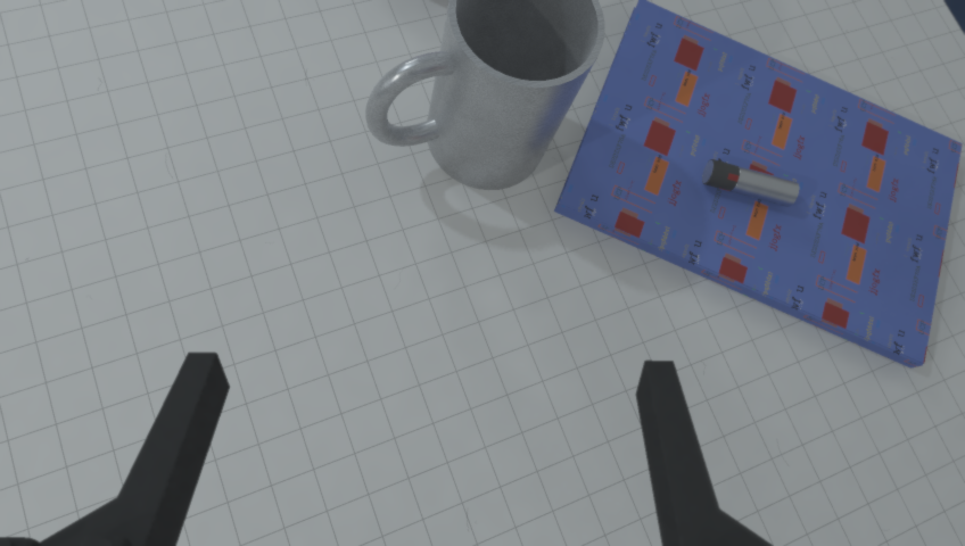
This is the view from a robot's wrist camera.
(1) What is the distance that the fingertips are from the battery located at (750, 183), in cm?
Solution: roughly 29.6 cm
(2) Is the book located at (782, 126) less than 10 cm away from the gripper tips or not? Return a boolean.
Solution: False
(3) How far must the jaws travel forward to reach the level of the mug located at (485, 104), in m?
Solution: Close to 0.182 m.
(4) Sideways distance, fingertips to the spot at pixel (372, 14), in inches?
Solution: Close to 2.2 in to the left.
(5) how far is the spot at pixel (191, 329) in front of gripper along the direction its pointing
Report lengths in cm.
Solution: Something like 13.5 cm.
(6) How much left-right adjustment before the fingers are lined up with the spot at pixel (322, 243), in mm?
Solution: Around 73 mm to the left.
